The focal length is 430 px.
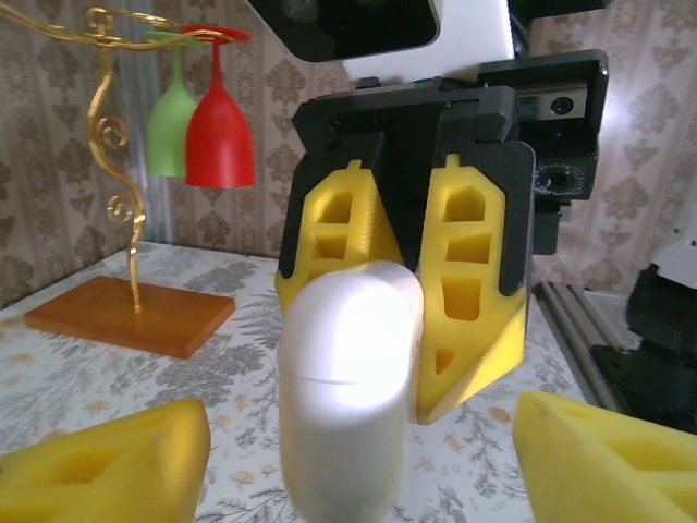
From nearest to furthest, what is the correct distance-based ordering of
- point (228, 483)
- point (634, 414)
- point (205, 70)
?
point (228, 483) < point (634, 414) < point (205, 70)

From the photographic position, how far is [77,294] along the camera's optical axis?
54.9 cm

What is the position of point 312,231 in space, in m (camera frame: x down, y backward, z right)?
(-0.009, -0.120, -0.011)

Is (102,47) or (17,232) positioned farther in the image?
(17,232)

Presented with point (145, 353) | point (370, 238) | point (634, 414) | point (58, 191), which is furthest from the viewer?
point (58, 191)

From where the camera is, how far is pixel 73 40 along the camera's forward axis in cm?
41.5

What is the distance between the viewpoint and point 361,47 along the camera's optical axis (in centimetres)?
11.4

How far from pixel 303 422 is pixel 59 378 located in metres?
0.452

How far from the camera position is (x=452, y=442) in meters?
0.380

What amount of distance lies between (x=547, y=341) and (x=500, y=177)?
1.691 ft

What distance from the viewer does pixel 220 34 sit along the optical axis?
44.3 cm

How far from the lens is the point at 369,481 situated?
8.3 centimetres

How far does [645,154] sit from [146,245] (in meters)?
0.847

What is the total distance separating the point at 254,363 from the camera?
18.47 inches

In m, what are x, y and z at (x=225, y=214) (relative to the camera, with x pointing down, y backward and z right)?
(-0.091, -0.805, -0.240)

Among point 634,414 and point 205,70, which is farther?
point 205,70

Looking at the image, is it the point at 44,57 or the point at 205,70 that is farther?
the point at 205,70

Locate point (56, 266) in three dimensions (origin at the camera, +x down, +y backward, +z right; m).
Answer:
(0.006, -0.629, -0.444)

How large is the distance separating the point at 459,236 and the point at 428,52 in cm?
6.4

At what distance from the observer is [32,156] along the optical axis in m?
0.570

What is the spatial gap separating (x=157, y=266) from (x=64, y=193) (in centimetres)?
16.9

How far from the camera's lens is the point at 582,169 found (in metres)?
0.130

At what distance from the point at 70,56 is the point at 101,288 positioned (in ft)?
1.125
